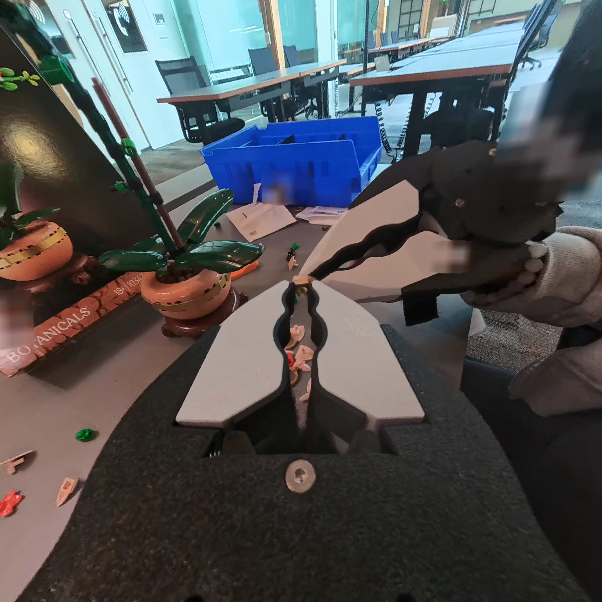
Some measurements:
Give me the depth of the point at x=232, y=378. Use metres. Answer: About 0.075 metres.
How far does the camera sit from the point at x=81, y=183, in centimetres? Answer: Maybe 25.5 centimetres.
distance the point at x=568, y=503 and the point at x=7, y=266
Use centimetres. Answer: Roughly 50.0 centimetres.
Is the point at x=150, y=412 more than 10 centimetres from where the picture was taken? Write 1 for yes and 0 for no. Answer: 0
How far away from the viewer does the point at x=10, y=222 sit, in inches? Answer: Depth: 8.7 inches.
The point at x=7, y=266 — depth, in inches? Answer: Estimated at 8.6 inches.
